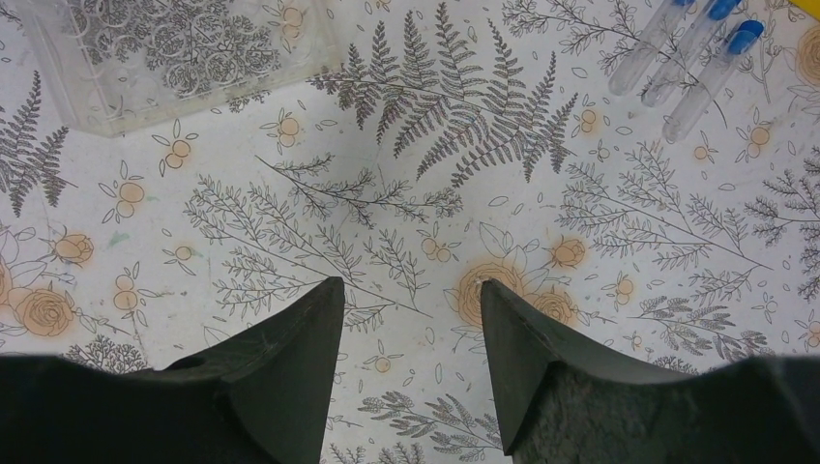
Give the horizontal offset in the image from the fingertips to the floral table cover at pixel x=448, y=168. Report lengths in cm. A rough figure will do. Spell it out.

Two centimetres to the right

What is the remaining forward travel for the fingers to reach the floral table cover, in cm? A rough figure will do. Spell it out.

Eleven centimetres

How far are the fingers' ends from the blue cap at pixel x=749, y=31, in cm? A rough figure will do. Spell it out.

Twenty-seven centimetres

